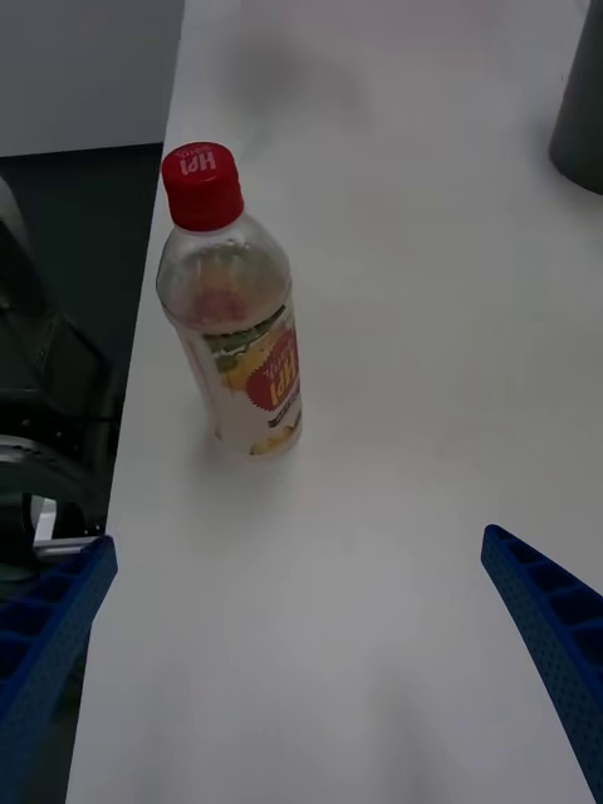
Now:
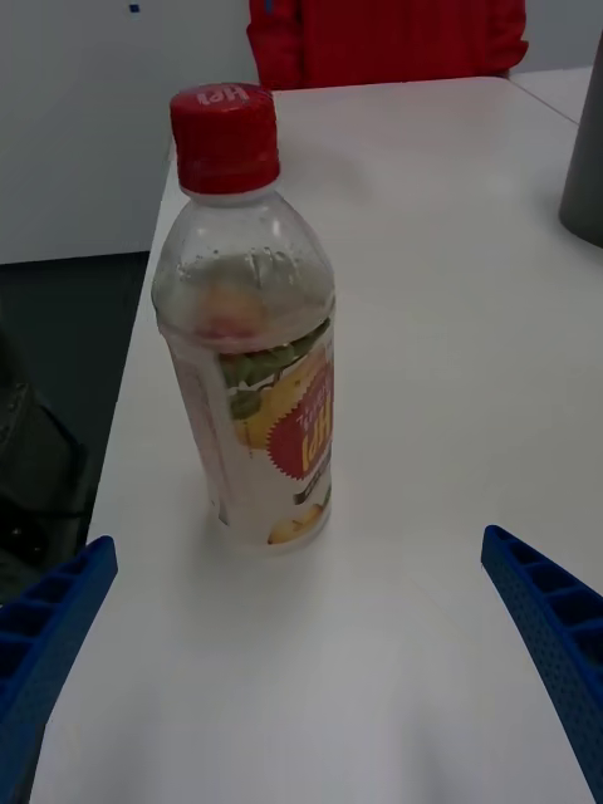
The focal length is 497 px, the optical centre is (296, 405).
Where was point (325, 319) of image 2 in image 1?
[281, 306]
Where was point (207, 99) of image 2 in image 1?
[186, 168]
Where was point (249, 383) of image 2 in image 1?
[227, 350]
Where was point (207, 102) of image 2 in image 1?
[186, 172]
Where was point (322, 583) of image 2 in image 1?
[290, 483]
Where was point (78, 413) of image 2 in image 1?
[98, 315]
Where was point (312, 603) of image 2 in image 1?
[281, 497]
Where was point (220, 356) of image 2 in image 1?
[205, 335]
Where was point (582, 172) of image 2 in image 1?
[572, 110]
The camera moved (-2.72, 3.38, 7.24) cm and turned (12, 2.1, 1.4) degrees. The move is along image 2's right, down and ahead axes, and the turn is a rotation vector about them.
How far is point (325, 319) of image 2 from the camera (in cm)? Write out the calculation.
Match in image 1: (281, 306)
Lens distortion: small
With the camera's turn undone = (281, 306) rotated by (-12, -2.1, -1.4) degrees = (262, 412)
Parallax in y = 412 - 319 = 93 px
Pixels from centre = 412 - 405 = 7 px
Depth = (focal length * move down - pixels from centre * move ahead) / parallax = (497 * 3.38 - 7 * 7.24) / 93 = (1679.86 - 50.68) / 93 = 1629.18 / 93 = 17.5 cm
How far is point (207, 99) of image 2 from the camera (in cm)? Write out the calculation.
Match in image 1: (186, 168)
Lens distortion: small
With the camera's turn undone = (186, 168) rotated by (-12, -2.1, -1.4) degrees = (171, 287)
Parallax in y = 287 - 99 = 188 px
Pixels from centre = 287 - 405 = -118 px
Depth = (focal length * move down - pixels from centre * move ahead) / parallax = (497 * 3.38 - (-118) * 7.24) / 188 = (1679.86 - (-854.32)) / 188 = 2534.18 / 188 = 13.5 cm
